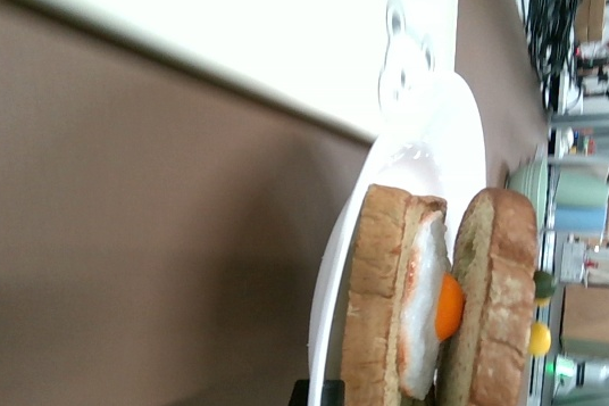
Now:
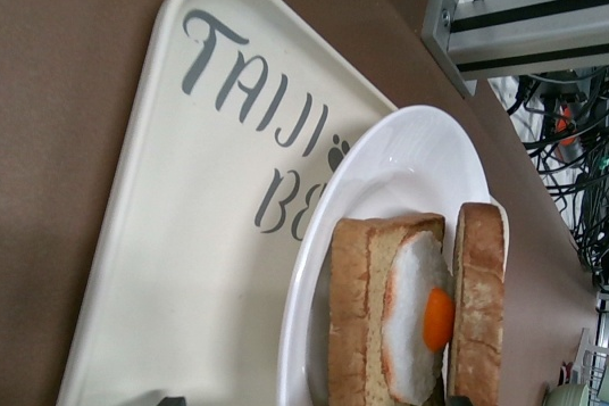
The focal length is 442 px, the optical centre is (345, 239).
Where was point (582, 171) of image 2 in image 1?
out of view
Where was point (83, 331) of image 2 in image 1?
out of view
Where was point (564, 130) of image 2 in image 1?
out of view
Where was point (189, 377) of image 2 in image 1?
out of view
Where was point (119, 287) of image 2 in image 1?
out of view
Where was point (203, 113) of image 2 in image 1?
out of view
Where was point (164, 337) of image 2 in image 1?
out of view
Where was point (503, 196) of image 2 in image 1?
out of view
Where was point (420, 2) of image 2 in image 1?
out of view
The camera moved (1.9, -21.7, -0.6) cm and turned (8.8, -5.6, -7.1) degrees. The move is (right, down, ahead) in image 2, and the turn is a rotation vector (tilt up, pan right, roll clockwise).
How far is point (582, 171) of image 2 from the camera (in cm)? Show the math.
Match in image 1: out of view, so can't triangulate
Depth ≈ 73.1 cm
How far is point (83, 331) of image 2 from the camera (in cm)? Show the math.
Match in image 1: out of view, so can't triangulate
Depth ≈ 12.7 cm
